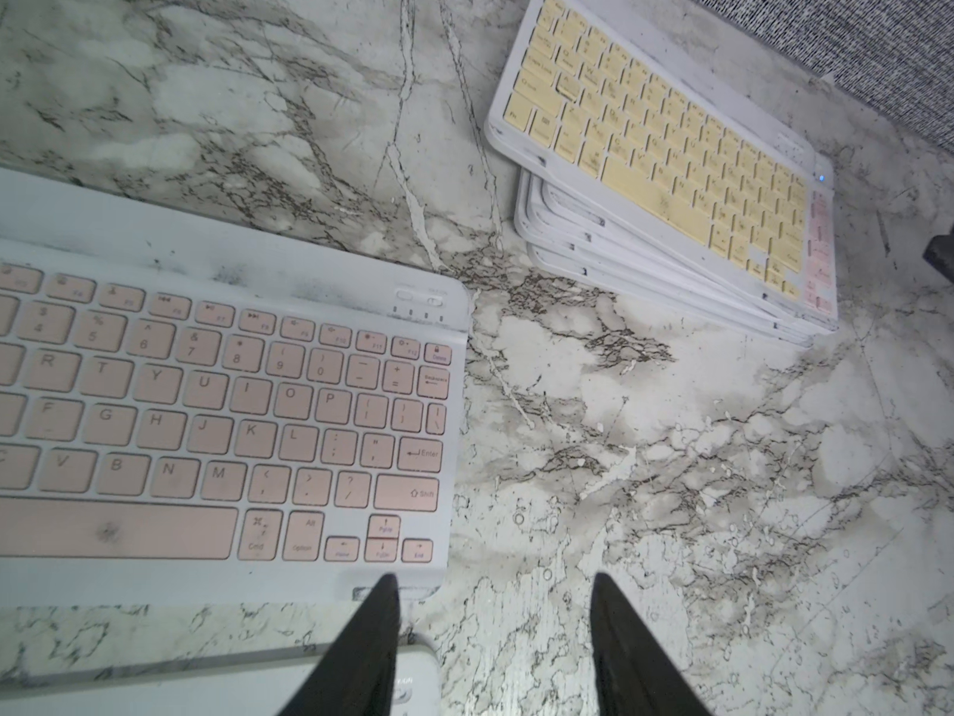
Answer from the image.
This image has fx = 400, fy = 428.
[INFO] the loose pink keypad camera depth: 16.0 centimeters.
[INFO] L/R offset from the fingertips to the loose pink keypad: 13.5 centimeters left.
